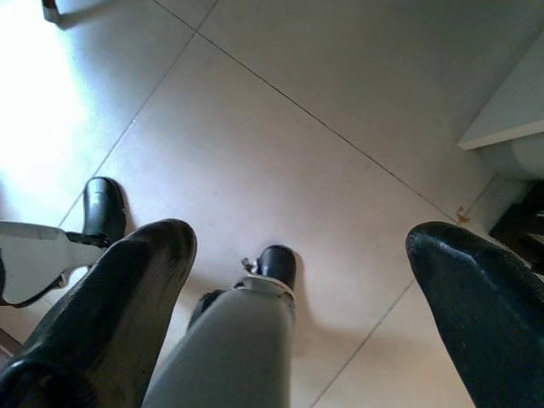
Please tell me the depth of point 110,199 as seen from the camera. 0.610 metres
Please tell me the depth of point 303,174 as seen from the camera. 0.606 metres
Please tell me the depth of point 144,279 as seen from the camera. 0.069 metres
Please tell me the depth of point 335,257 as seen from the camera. 0.616 metres
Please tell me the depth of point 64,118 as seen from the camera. 0.618 metres
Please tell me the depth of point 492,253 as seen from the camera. 0.072 metres
